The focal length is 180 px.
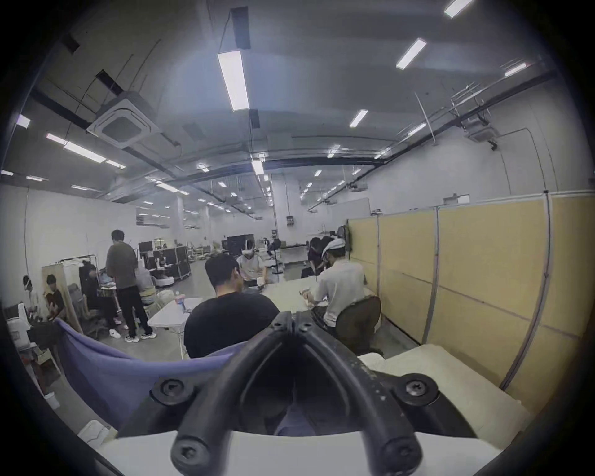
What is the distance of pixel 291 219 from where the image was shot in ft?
20.867

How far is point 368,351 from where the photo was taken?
1.304 meters

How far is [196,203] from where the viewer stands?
6588mm

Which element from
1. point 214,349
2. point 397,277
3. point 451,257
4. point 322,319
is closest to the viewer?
point 214,349

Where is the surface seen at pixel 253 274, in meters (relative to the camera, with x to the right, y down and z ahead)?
(-0.754, 0.616, 2.920)

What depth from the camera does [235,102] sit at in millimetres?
2033

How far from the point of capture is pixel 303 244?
6.380 metres

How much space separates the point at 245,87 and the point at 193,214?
20.432ft

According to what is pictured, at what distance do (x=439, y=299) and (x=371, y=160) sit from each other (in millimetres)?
6399

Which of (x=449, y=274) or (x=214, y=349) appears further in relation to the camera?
(x=449, y=274)

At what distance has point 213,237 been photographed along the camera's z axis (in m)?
6.778

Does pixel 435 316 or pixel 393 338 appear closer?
pixel 435 316

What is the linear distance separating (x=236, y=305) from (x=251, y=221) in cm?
634.6

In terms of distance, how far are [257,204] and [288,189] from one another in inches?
57.41

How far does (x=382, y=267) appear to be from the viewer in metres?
2.107

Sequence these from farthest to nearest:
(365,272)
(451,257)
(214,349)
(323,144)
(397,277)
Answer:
(323,144), (365,272), (397,277), (451,257), (214,349)

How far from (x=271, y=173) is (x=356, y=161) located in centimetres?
323.5

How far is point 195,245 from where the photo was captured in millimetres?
6700

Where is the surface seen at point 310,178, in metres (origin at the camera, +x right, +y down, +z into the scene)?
(0.538, -2.410, 6.820)

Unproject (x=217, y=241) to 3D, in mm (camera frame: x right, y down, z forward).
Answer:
(-3303, 127, 6803)

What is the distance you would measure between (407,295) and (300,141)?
6.261m

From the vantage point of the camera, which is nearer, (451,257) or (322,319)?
(451,257)

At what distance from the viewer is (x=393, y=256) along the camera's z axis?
186.7cm
